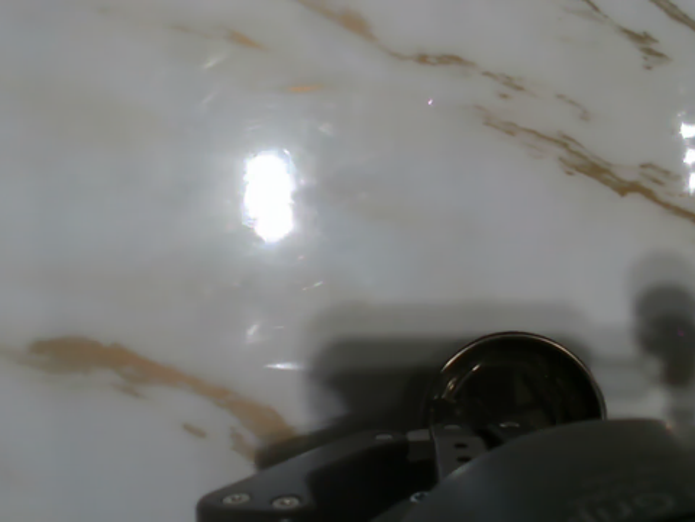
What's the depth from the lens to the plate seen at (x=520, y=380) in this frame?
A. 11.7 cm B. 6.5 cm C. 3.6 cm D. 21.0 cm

D. 21.0 cm

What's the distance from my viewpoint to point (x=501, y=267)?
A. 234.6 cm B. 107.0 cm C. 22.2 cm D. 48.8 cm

C. 22.2 cm

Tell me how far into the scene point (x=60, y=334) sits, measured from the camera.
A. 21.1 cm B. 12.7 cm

A. 21.1 cm

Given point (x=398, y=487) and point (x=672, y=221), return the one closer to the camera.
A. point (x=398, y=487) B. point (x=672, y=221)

A. point (x=398, y=487)

